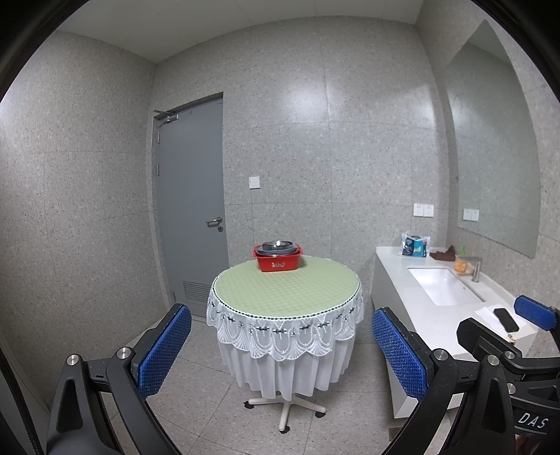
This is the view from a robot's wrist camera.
[request] Give a pixel on a grey door, and its distance along the optical axis in centimetres.
[reply] (x=193, y=203), 185 cm
[request] Where in the image do you see the red plastic basin, and how far from the camera (in centimetres)?
[reply] (x=279, y=262), 96 cm
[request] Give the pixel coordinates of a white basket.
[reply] I can't see the white basket here.
[request] How far does the round table lie from the point of view of this shot?
[reply] Roughly 78 cm from the viewpoint.
[request] What's the camera's distance to the spot at pixel (x=196, y=135)?
[reply] Maybe 170 cm.
